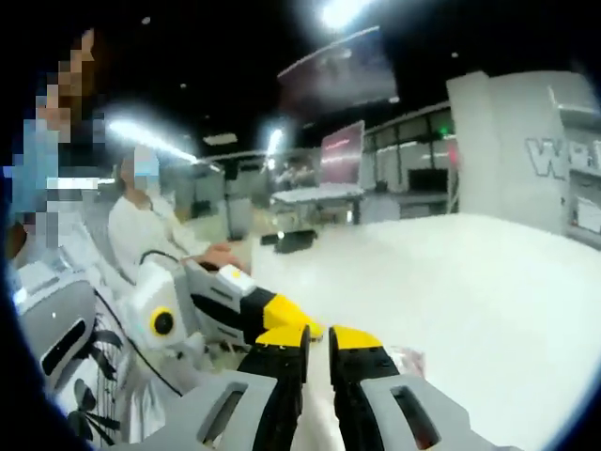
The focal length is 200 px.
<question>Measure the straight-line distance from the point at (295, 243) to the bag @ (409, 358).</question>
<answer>39.3 centimetres</answer>
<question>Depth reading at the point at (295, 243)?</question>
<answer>50.5 centimetres</answer>
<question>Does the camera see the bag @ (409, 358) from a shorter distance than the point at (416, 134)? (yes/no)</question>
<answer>yes</answer>
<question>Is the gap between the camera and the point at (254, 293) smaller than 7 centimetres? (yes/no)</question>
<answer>no</answer>
